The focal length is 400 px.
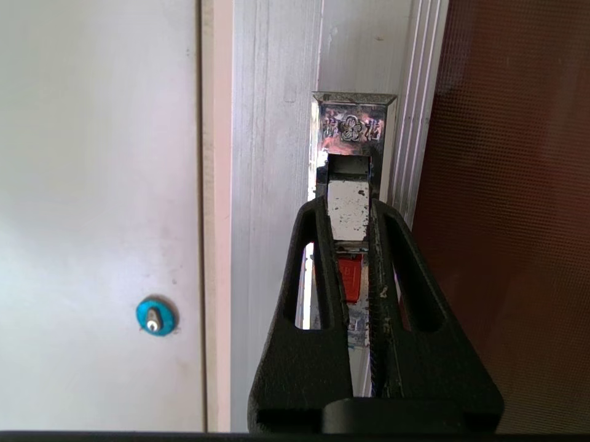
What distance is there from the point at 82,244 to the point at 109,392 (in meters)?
0.204

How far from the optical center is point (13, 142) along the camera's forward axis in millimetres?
434

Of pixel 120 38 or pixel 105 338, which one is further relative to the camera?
pixel 105 338

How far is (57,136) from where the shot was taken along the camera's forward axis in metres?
0.421

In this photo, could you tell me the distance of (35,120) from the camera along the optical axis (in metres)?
0.421

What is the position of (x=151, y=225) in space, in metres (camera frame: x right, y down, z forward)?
(-0.152, 0.005, 0.432)

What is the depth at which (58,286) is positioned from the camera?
1.578 feet

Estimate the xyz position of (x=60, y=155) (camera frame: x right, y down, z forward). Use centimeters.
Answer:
(-24.4, -6.9, 42.7)

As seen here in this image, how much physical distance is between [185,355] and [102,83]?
31.0 centimetres

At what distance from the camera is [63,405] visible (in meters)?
0.540

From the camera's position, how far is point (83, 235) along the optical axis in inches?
17.82

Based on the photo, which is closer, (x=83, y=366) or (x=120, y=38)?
(x=120, y=38)

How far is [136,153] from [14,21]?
16.4 cm

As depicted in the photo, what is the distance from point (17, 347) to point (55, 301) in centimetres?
9.8

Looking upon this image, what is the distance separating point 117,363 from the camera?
0.502 meters

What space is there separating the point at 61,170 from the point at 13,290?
0.579 feet

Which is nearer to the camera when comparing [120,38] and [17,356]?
[120,38]

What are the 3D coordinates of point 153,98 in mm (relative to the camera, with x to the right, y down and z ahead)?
(-135, -118, 389)

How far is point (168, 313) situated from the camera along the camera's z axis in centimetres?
46.2

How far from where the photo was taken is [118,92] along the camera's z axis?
0.394 m

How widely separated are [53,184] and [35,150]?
39 millimetres
